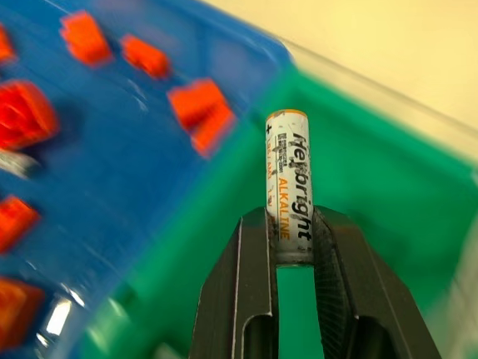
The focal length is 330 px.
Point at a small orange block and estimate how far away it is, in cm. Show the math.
Location: (88, 46)
Opposite edges: (68, 47), (101, 31)
Size in the image = sqrt((101 - 68)^2 + (47 - 31)^2) = 37 px
Actual size: about 2.5 cm
Depth = focal length * actual size / size in the image = 330 * 2.5 / 37 = 22.3 cm
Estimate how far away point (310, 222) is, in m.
0.095
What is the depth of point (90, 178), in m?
0.202
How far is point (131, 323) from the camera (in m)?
0.119
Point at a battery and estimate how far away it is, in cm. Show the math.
Location: (290, 197)
Opposite edges: (266, 187), (310, 186)
Size in the image = sqrt((310 - 266)^2 + (187 - 186)^2) = 44 px
Actual size: about 1.3 cm
Depth = focal length * actual size / size in the image = 330 * 1.3 / 44 = 9.8 cm
